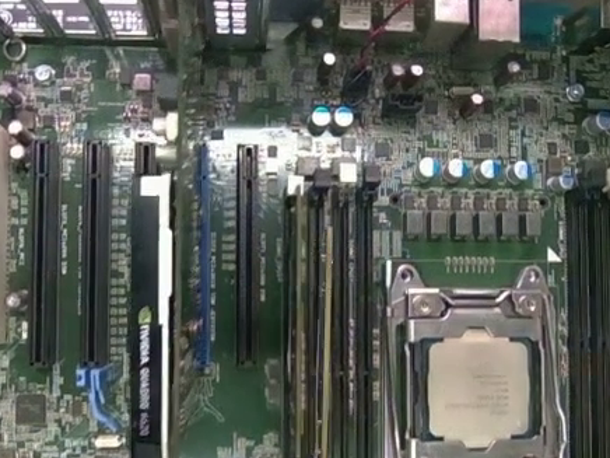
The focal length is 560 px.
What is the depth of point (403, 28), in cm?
22.5
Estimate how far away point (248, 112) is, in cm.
23.5
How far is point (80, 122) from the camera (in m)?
0.229
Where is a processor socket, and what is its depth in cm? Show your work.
Location: (470, 406)
Opposite edges: (384, 386), (557, 380)
Apparent size = sqrt((557 - 384)**2 + (386 - 380)**2) = 173 px
Physical size ~ 7.6 cm
Distance = focal length * physical size / apparent size = 560 * 7.6 / 173 = 24.6 cm
